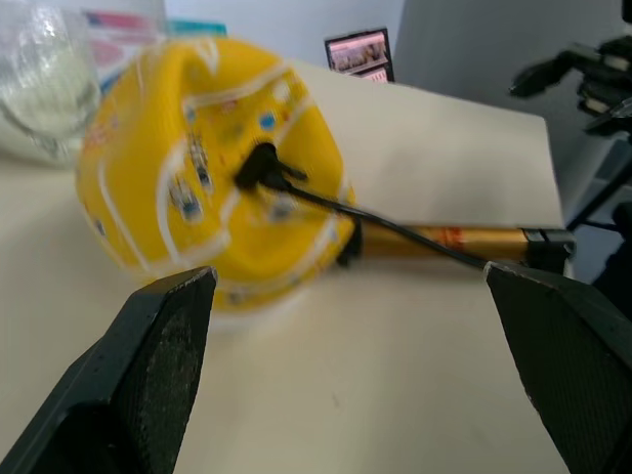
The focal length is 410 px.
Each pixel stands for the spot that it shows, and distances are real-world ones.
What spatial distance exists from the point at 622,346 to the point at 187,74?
7.78 inches

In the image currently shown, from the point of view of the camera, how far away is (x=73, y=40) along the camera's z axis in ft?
1.259

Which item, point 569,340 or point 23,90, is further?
point 23,90

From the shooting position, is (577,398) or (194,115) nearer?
(577,398)

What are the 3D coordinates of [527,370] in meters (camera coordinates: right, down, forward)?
(0.045, 0.028, 0.085)

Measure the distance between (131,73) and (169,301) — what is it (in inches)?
6.65

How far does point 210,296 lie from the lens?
9.6cm

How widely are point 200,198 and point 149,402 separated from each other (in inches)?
4.92

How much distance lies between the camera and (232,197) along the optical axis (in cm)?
23.6

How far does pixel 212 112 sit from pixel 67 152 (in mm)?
225

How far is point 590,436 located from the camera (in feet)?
0.217

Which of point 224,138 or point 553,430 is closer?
point 553,430

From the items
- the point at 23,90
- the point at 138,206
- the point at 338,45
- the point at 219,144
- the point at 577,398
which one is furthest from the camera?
the point at 338,45

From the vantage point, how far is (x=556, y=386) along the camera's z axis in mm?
75

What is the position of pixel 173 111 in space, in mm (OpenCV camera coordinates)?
(-62, -55, 174)

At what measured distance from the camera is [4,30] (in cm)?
34.3

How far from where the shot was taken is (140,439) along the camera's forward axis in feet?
0.198

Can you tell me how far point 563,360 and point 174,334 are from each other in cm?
7.1

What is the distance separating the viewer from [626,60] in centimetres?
30.2

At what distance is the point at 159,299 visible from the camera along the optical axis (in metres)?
0.072

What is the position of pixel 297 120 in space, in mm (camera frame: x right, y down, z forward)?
(-13, -80, 276)

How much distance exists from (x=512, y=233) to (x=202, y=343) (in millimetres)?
282

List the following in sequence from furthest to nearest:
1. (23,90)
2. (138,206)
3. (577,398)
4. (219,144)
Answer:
1. (23,90)
2. (219,144)
3. (138,206)
4. (577,398)
